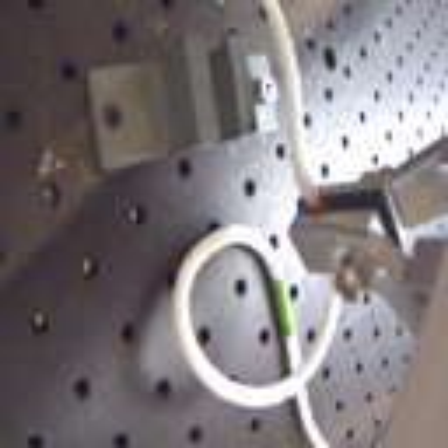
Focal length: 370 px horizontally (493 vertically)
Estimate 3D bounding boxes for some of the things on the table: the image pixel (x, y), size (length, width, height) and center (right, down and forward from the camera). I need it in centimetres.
- gray metal bracket: [190, 96]; [8.6, 2.9, 2.7]; [-0.6, -3.7, 13.9] cm
- white cable: [257, 397]; [7.3, 5.6, 2.2]; [1.3, 3.2, 15.6] cm

